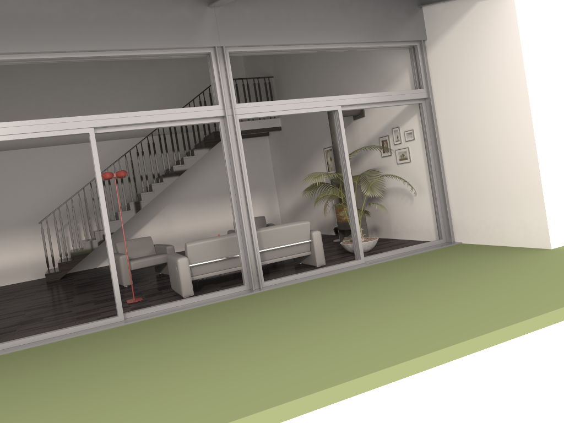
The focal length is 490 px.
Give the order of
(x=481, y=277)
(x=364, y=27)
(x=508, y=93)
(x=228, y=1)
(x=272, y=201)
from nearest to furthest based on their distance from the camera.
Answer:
(x=481, y=277), (x=228, y=1), (x=508, y=93), (x=364, y=27), (x=272, y=201)

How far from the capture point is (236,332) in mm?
4397

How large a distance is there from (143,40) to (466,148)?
453 centimetres

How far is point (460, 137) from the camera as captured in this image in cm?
695

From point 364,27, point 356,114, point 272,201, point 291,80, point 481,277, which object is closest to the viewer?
point 481,277

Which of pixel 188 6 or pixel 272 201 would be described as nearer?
pixel 188 6

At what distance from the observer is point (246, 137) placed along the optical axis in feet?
43.3

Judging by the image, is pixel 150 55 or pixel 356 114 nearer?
pixel 150 55

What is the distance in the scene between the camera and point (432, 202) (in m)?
7.70

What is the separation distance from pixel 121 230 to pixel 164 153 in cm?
218

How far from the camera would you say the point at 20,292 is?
9424 mm

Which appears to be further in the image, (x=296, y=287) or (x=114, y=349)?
(x=296, y=287)

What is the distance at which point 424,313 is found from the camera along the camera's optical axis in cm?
412

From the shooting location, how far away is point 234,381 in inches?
128

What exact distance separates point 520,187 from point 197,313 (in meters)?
4.24

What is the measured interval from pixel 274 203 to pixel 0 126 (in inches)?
351

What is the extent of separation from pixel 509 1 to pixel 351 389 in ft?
16.8

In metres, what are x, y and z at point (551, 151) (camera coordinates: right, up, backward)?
(3.29, 0.50, -5.95)

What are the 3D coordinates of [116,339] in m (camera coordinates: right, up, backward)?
(-1.64, -1.45, -4.83)

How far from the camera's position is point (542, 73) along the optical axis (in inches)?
234

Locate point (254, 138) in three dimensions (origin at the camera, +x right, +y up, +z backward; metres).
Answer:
(-0.75, 1.48, -13.40)

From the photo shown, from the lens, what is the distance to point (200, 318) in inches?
202

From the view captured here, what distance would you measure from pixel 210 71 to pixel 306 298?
10.1 feet
